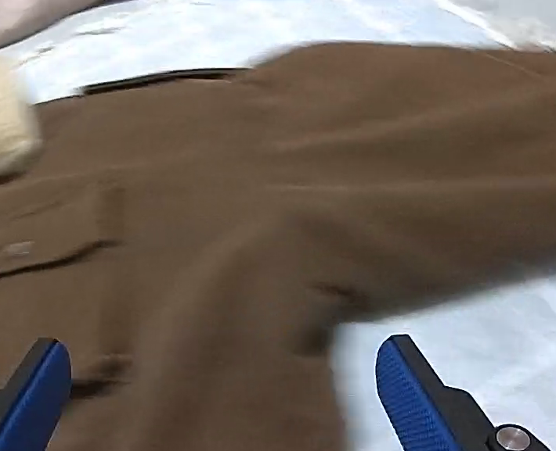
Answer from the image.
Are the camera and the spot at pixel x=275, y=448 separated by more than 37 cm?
Nope
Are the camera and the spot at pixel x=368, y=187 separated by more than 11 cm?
Yep
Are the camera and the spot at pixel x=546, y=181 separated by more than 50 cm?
Nope
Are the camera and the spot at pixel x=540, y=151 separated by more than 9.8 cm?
Yep
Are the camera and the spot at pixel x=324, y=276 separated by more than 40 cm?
Nope
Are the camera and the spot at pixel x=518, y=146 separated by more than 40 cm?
Nope
